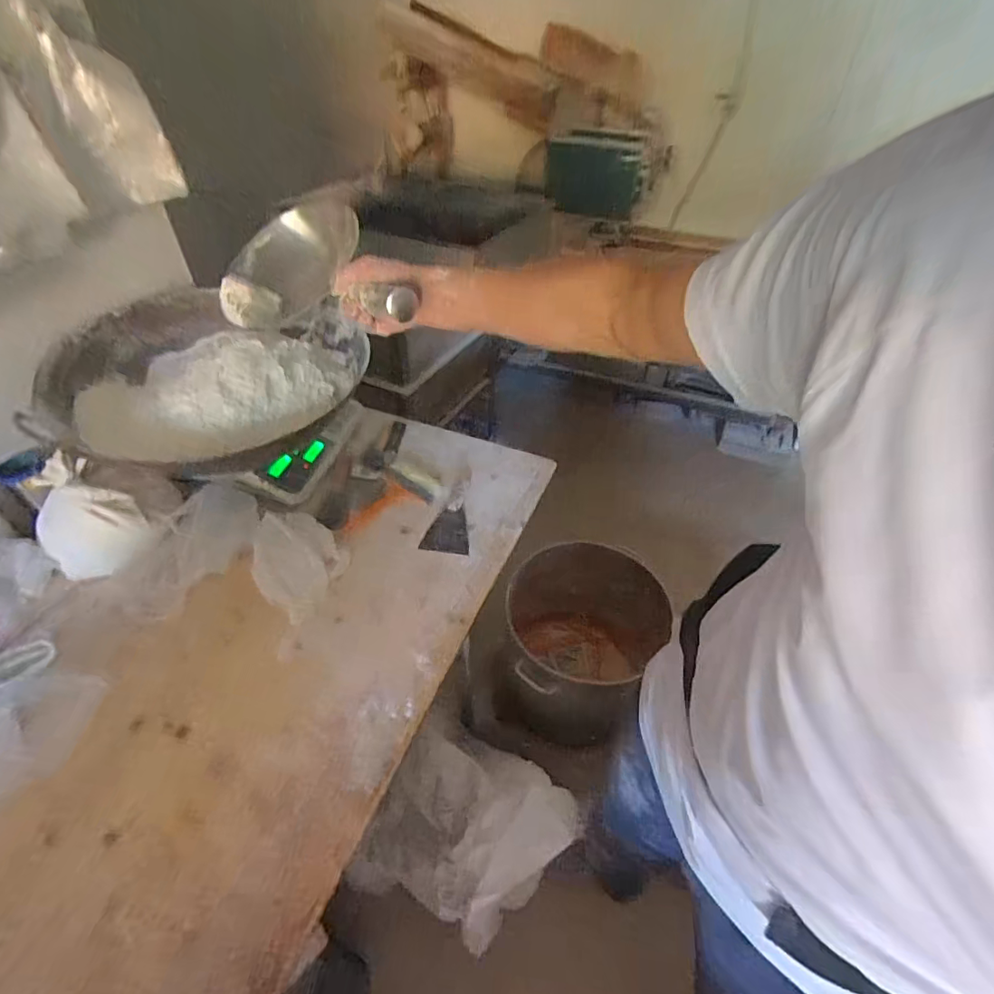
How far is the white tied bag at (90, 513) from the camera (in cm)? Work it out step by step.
Edges: (42, 471), (149, 538)
Real span ≈ 21.2 cm
Span in pixels = √((149 - 42)² + (538 - 471)²) = 126 px
Focal length ≈ 510 px
Distance from the camera = focal length · real span / span in pixels = 510 · 21.2 / 126 = 85.8 cm
